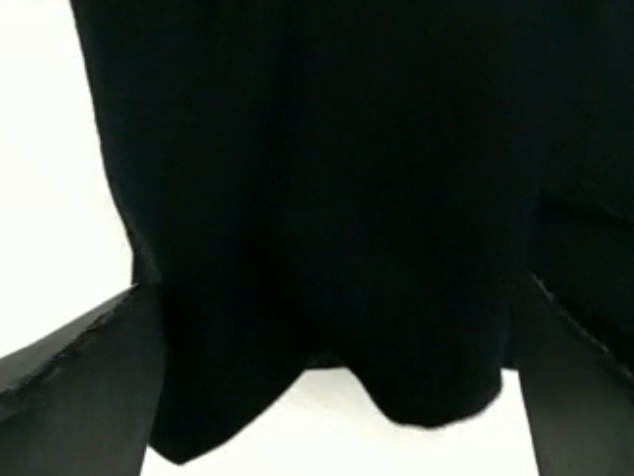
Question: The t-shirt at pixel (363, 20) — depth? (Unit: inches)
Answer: about 7.0 inches

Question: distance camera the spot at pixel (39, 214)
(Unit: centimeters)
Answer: about 20.5 centimeters

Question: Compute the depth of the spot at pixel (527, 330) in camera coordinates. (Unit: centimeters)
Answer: about 14.1 centimeters

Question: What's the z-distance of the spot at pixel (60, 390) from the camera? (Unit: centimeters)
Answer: about 10.1 centimeters

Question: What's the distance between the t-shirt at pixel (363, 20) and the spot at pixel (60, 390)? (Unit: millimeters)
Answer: about 113 millimeters

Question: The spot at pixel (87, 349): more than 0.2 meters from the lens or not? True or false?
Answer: false

